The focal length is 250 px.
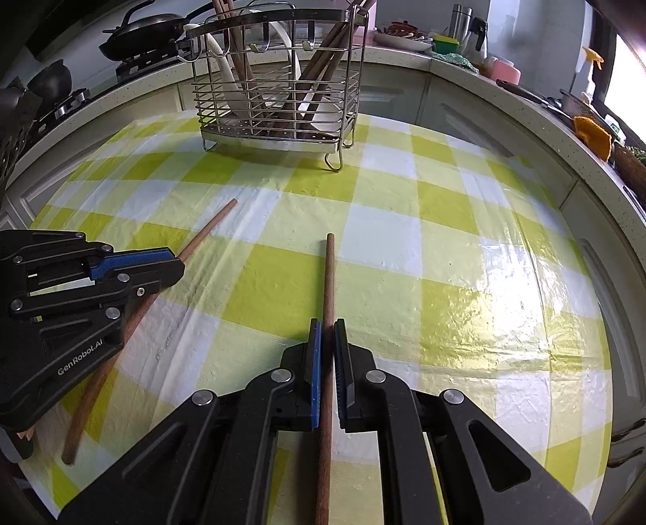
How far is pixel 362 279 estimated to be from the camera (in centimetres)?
15.2

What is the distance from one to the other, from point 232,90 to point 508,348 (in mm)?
305

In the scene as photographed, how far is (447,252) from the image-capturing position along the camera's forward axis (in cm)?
16.8

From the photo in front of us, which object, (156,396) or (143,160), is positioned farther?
(143,160)

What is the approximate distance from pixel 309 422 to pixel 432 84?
0.691 metres

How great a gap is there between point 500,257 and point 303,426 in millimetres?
193

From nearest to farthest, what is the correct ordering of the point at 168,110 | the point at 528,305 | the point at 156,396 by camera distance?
the point at 156,396, the point at 528,305, the point at 168,110

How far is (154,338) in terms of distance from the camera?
120mm

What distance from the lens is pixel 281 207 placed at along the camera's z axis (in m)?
0.187

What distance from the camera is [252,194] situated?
0.195 m

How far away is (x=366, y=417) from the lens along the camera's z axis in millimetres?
66

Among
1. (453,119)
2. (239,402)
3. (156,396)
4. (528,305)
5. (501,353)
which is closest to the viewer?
(239,402)

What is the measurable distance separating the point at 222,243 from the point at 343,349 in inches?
4.48

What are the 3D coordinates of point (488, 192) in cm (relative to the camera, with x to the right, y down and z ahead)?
(18.1, -7.7, 22.3)

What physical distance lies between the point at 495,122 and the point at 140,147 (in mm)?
617

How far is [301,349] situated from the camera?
0.325 ft

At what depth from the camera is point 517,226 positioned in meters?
0.195

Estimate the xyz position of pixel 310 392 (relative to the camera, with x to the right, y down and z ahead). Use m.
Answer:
(-0.004, 0.043, 0.074)

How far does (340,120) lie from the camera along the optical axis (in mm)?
189

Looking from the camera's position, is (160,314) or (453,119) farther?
(453,119)

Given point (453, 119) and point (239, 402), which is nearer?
point (239, 402)

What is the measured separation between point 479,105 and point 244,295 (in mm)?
541

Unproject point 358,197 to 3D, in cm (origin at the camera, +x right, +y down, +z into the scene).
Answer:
(2.9, -5.3, 19.8)
